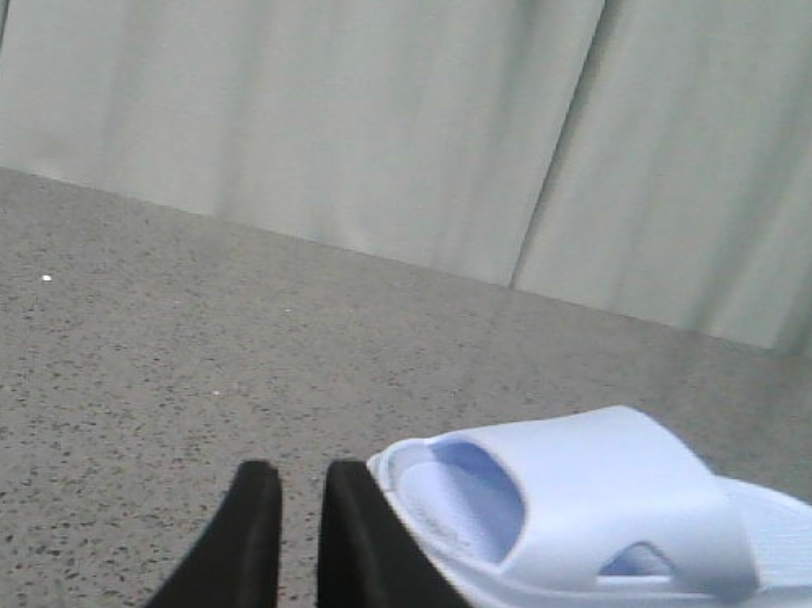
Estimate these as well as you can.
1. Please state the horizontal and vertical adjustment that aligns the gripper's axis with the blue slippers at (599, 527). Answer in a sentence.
Shift it 10.3 centimetres to the right and 10.2 centimetres down.
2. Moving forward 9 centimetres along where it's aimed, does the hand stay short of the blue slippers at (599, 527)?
Yep
